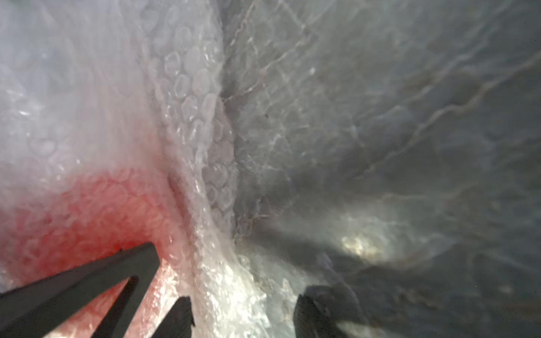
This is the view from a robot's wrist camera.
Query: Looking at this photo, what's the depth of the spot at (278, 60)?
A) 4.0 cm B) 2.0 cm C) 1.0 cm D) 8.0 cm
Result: D
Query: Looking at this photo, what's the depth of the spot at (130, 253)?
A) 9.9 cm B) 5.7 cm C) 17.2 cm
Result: A
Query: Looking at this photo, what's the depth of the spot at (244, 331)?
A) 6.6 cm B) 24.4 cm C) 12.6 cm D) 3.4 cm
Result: C
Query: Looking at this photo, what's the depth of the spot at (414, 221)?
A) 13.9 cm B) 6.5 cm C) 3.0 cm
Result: B
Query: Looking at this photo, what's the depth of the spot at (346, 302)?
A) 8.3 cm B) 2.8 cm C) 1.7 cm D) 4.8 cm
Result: A
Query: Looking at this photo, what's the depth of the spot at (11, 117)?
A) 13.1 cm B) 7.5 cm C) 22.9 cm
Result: B
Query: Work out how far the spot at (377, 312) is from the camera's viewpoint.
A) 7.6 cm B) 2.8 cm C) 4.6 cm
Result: A
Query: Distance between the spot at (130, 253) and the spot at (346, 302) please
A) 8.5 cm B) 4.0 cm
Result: A
